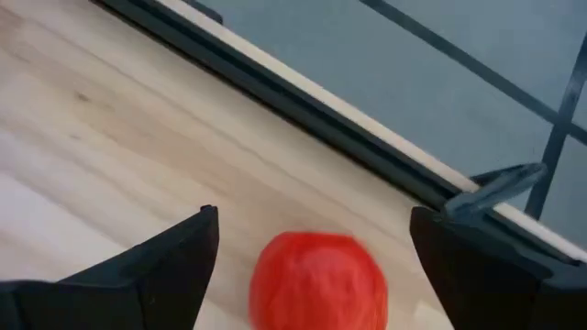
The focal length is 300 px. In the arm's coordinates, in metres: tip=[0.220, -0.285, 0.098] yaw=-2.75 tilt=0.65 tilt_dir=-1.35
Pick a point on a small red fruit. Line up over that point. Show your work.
Small red fruit: at (318, 282)
Spot straight below the gripper: (287, 233)
Error right in the image ≈ 0.009 m
Error up in the image ≈ -0.028 m
Image right, in the arm's axes = (cos(yaw), sin(yaw)) = (cos(-2.75), sin(-2.75)) = (-0.924, -0.382)
Image up, in the arm's axes = (-sin(yaw), cos(yaw)) = (0.382, -0.924)
Move = error right × image right + error up × image up = 0.009 × (-0.924, -0.382) + (-0.028) × (0.382, -0.924) = (-0.019, 0.022) m
New position = tip + move = (0.220, -0.285) + (-0.019, 0.022) = (0.201, -0.263) m
Distance to move = √((-0.019)² + 0.022²) = 0.029 m
Lined up already (within 0.02 m)? 0.029 ≥ 0.02, so no
